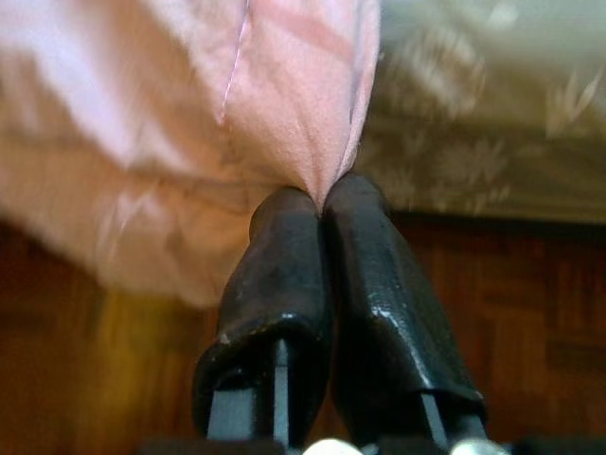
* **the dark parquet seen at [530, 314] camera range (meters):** 0.826
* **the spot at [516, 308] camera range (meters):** 0.825
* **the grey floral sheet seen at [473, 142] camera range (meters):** 0.369
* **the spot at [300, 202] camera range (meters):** 0.070
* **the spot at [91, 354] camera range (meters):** 0.832
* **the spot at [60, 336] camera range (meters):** 0.840
